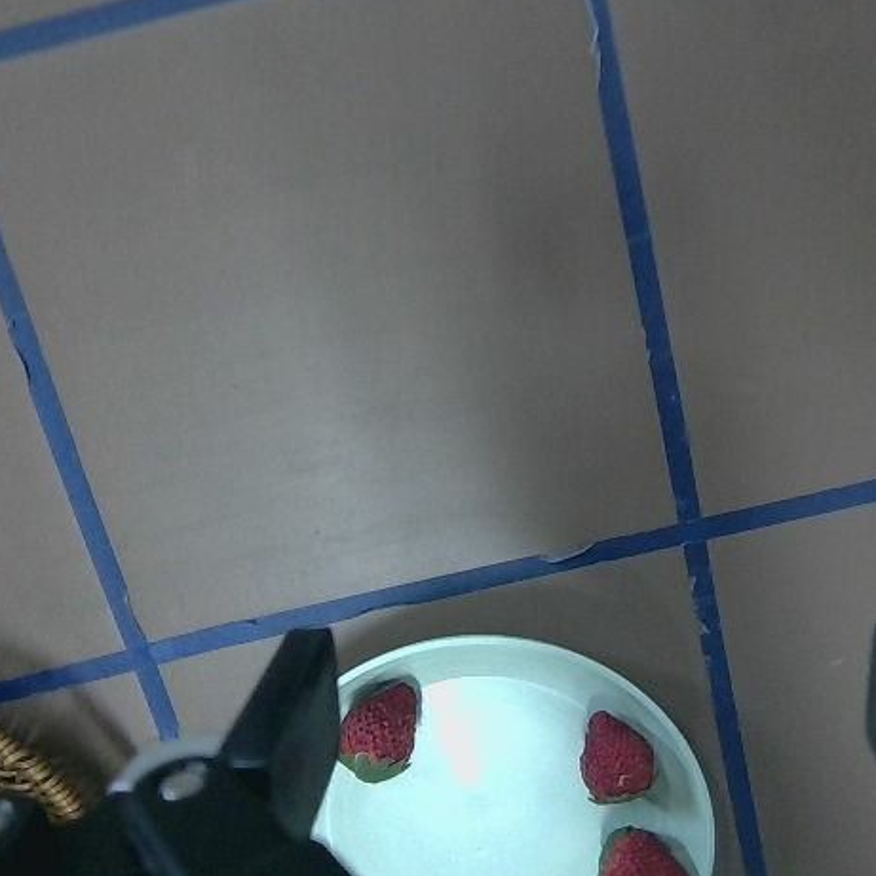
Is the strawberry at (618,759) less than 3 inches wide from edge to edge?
yes
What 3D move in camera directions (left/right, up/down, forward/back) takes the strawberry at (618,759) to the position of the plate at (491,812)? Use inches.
left 2.1 inches, down 1.4 inches, forward 1.3 inches
